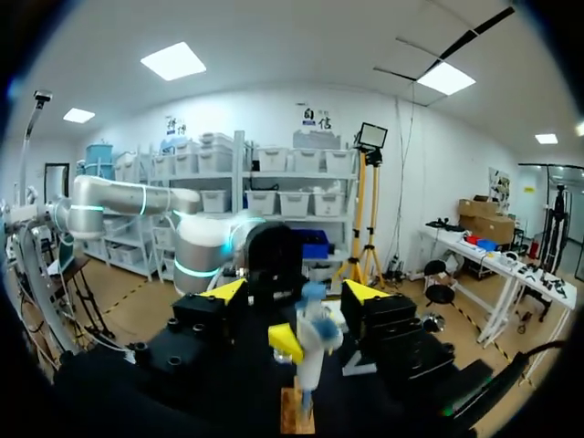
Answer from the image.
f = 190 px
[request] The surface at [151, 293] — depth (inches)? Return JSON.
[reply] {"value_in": 66.9}
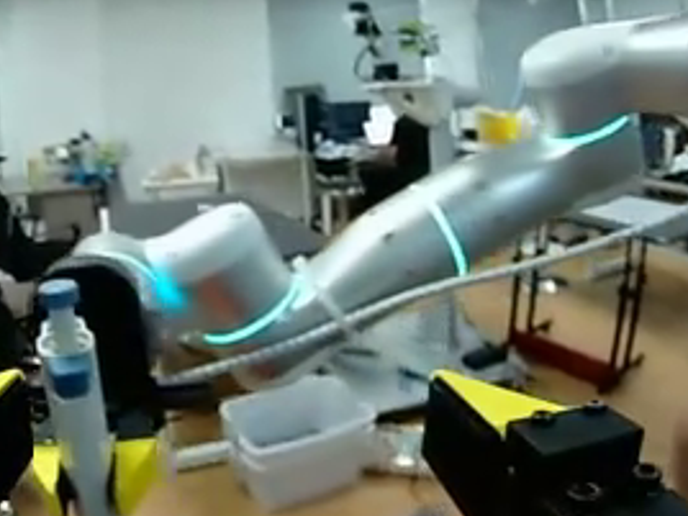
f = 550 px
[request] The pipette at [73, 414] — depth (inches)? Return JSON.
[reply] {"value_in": 7.9}
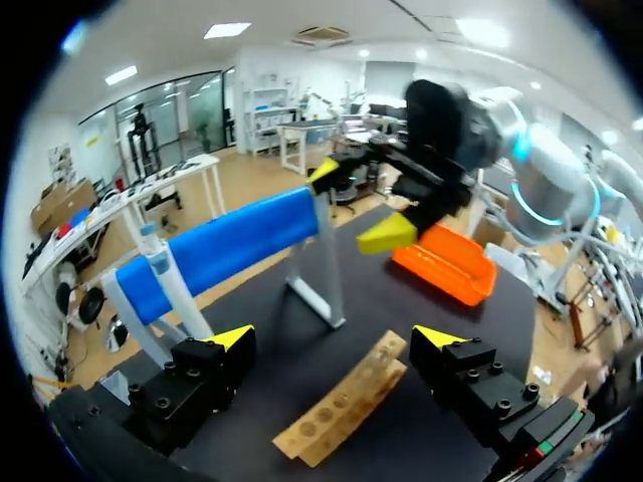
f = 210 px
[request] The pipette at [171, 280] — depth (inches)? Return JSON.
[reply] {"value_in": 6.0}
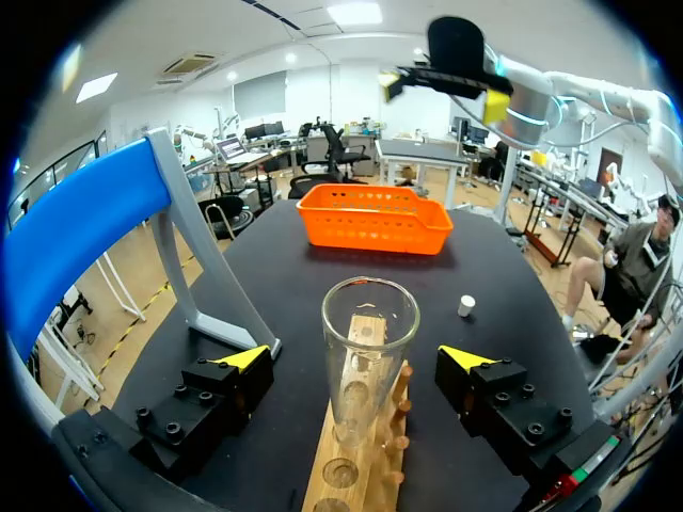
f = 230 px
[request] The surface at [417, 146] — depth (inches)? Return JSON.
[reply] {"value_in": 80.1}
